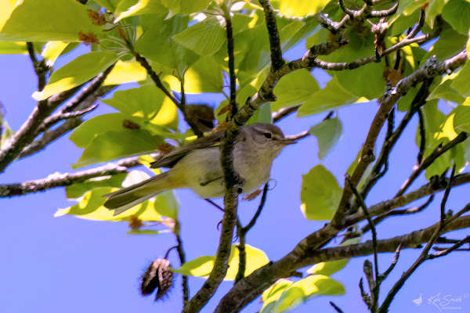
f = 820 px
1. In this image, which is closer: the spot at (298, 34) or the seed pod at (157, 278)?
The spot at (298, 34)
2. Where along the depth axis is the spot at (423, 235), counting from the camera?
16.6 inches
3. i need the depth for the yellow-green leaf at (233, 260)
19.0 inches
